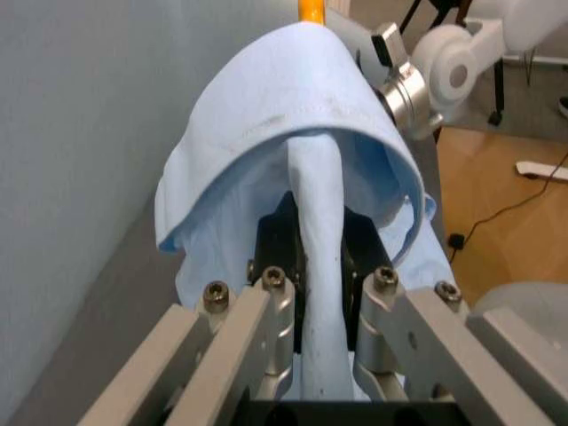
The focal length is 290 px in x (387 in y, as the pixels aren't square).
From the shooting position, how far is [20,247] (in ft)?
1.345

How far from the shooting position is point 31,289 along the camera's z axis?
1.414 feet

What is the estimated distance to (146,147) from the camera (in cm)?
63.4

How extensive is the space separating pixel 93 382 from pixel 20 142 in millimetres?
284

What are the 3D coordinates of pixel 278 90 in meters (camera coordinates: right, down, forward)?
(-0.001, -0.041, 0.126)

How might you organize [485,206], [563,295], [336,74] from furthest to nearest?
1. [485,206]
2. [563,295]
3. [336,74]

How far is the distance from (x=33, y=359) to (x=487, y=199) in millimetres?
1396

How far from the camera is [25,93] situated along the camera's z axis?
39.2 centimetres

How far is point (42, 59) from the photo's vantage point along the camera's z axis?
1.344ft

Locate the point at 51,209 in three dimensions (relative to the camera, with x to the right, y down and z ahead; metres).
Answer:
(-0.359, -0.007, 0.446)

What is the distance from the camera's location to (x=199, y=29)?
0.690 metres

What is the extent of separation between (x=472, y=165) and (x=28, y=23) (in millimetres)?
1441

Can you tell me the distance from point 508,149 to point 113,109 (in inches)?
60.09

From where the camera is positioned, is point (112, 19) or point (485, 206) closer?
point (112, 19)

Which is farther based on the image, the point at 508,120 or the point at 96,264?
the point at 508,120

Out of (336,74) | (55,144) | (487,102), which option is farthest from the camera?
(487,102)

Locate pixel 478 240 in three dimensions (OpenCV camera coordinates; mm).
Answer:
(706, 67, 1018)

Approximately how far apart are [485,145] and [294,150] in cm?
150.7

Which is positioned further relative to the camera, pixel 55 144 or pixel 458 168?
pixel 458 168

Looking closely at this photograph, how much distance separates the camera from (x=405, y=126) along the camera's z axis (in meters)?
0.506

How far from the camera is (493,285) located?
3.014 ft

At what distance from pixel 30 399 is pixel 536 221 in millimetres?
1474

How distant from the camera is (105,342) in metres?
0.479
